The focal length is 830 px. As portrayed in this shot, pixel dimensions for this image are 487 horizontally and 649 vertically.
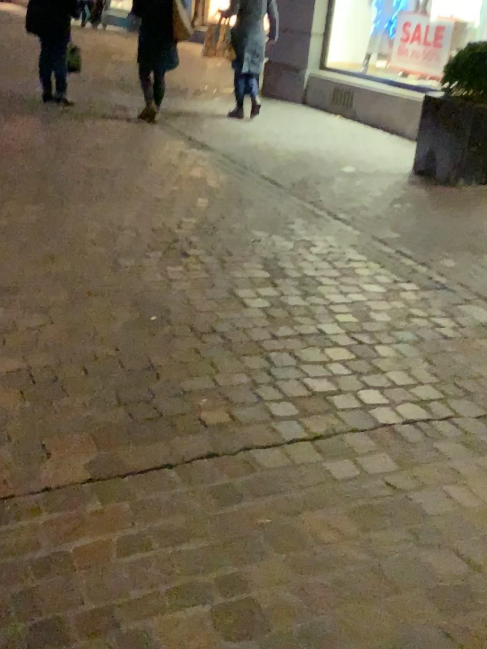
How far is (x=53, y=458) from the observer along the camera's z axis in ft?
7.51

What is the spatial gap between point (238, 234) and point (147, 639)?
288cm

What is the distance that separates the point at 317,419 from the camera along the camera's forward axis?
2622 millimetres

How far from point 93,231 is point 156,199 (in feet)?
2.47

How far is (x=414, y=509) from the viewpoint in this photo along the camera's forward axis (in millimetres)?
2227

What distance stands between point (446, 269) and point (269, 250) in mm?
928

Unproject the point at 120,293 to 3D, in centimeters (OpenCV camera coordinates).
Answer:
(-51, -13, 342)

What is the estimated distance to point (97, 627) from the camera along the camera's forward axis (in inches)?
68.7

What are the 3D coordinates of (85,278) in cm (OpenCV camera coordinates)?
(-68, -20, 355)

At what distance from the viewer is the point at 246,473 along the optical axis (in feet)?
7.56

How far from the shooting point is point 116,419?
2.51 metres

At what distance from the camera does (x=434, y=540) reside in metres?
2.11

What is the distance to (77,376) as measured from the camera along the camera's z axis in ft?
8.95

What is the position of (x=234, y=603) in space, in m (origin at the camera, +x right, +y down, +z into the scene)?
(-0.02, 0.60, 1.84)

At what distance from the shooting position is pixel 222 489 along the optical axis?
223 cm
